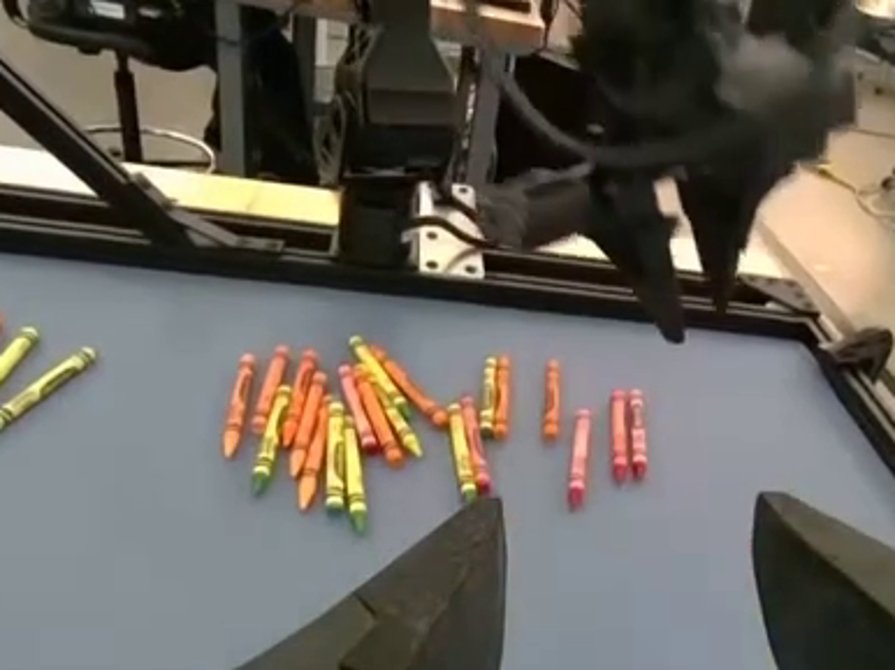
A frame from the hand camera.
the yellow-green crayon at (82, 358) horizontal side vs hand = left
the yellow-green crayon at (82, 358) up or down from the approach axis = down
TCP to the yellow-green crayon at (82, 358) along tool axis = 32.6 centimetres
